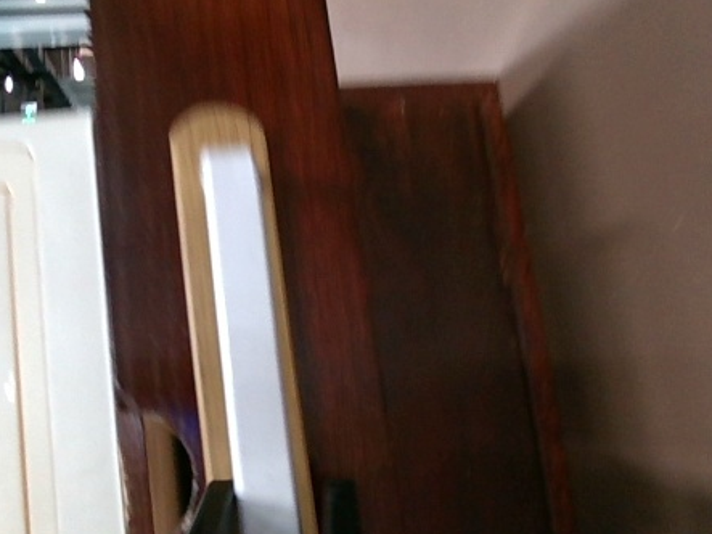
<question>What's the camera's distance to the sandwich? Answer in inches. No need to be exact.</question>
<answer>The camera can't see the sandwich from here.</answer>
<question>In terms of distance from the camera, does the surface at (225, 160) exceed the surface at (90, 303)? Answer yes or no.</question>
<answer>no</answer>
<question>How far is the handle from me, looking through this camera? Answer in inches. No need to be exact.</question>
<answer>6 inches</answer>
